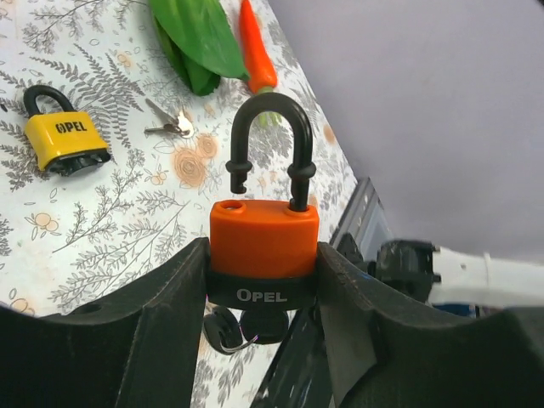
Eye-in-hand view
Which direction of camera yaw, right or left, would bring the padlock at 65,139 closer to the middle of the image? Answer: left
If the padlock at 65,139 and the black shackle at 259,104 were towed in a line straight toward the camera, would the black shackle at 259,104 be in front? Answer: yes
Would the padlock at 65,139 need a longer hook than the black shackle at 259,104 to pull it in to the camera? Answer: yes
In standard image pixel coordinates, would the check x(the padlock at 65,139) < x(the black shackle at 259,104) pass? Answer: yes
